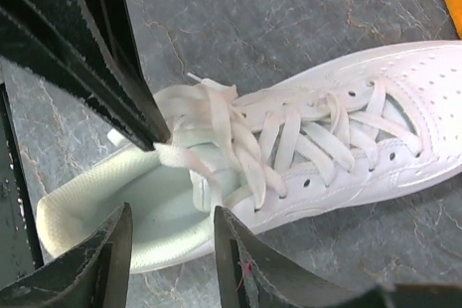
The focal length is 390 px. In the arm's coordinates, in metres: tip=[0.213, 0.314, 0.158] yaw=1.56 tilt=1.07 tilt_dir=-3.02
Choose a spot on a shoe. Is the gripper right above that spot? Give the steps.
Shoe: pixel (380, 123)
Where the gripper would land: (198, 222)
Error right in the image ≈ 0.093 m
Error up in the image ≈ 0.049 m
Image right, in the arm's axes = (cos(yaw), sin(yaw)) = (cos(1.56), sin(1.56)) = (0.011, 1.000)
Image up, in the arm's axes = (-sin(yaw), cos(yaw)) = (-1.000, 0.011)
Move = error right × image right + error up × image up = 0.093 × (0.011, 1.000) + 0.049 × (-1.000, 0.011) = (-0.048, 0.094) m
New position = tip + move = (0.213, 0.314) + (-0.048, 0.094) = (0.165, 0.408) m
Distance to move = √((-0.048)² + 0.094²) = 0.106 m
Lined up (within 0.02 m)? 0.106 ≥ 0.02, so no
